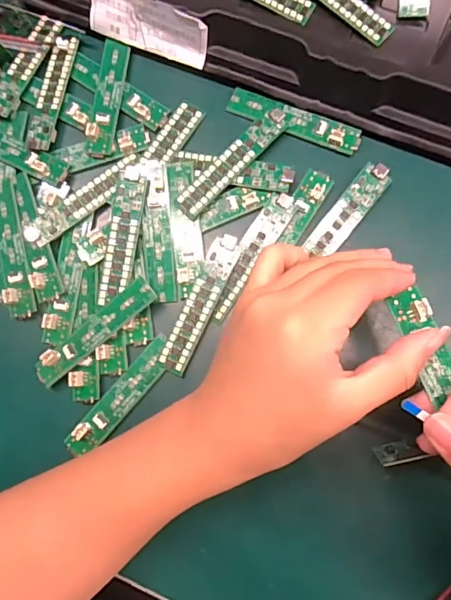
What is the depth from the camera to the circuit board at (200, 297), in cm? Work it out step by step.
Edge pixels: (232, 236), (169, 370)
Actual span parallel to the image plane ≈ 8.6 cm
Apparent span = √((232 − 169)² + (370 − 236)²) = 148 px
Focal length ≈ 470 px
Distance = focal length × actual span / apparent span = 470 × 8.6 / 148 = 27.3 cm
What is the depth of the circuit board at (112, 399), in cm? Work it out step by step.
Edge pixels: (165, 339), (68, 451)
Actual span parallel to the image plane ≈ 8.5 cm
Apparent span = √((165 − 68)² + (451 − 339)²) = 148 px
Distance = focal length × actual span / apparent span = 470 × 8.5 / 148 = 27.0 cm
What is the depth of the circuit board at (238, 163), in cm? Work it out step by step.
Edge pixels: (283, 110), (182, 213)
Actual span parallel to the image plane ≈ 8.6 cm
Apparent span = √((283 − 182)² + (213 − 110)²) = 144 px
Distance = focal length × actual span / apparent span = 470 × 8.6 / 144 = 28.1 cm
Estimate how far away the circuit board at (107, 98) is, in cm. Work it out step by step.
Edge pixels: (117, 42), (96, 158)
Actual span parallel to the image plane ≈ 7.3 cm
Apparent span = √((117 − 96)² + (158 − 42)²) = 118 px
Distance = focal length × actual span / apparent span = 470 × 7.3 / 118 = 29.1 cm
